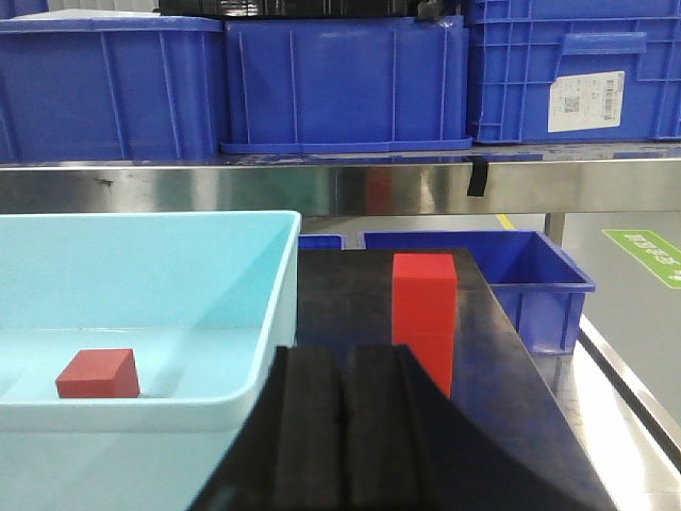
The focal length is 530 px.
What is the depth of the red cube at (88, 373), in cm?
31.1
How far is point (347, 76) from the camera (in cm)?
71.4
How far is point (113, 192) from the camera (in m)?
0.584
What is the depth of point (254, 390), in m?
0.217
